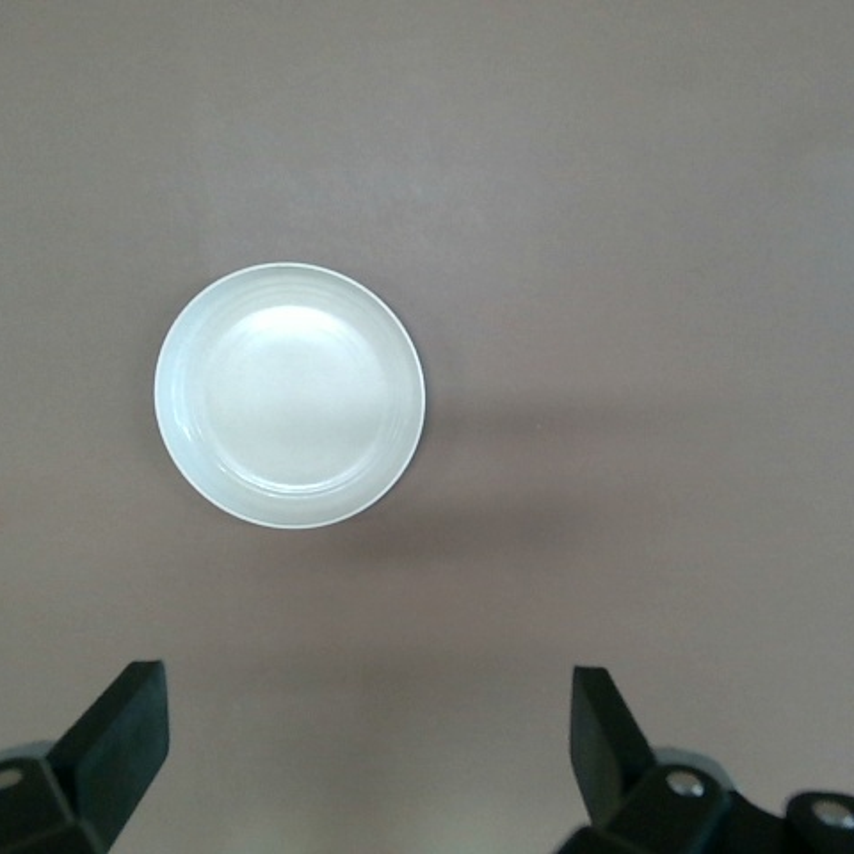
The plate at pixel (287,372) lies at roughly 20.7 inches from the camera.
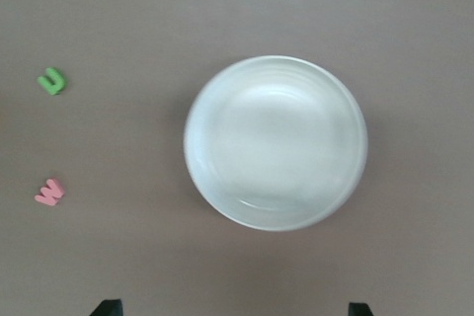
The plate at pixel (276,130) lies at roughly 17.3 inches from the camera.
